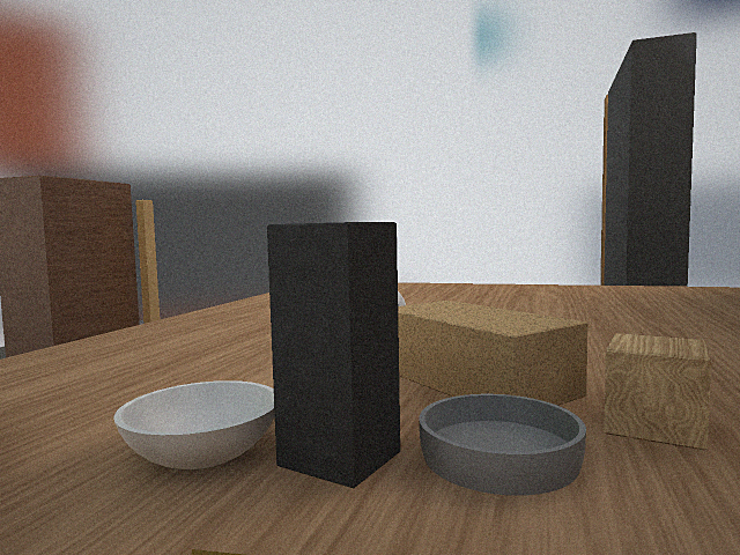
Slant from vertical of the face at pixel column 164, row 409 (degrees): 28 degrees
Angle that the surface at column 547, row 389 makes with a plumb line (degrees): 0 degrees
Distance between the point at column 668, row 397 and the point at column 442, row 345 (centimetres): 14 cm
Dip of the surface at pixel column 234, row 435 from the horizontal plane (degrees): 70 degrees
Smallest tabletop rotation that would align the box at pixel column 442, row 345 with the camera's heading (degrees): 33 degrees
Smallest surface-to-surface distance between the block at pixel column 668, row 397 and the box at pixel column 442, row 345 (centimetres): 2 cm
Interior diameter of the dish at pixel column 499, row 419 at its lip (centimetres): 7 cm
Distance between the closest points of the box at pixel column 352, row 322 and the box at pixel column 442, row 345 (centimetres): 8 cm
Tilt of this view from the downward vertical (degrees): 85 degrees
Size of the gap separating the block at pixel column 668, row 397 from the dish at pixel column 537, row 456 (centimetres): 3 cm
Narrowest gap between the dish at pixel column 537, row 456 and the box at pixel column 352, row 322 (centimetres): 1 cm
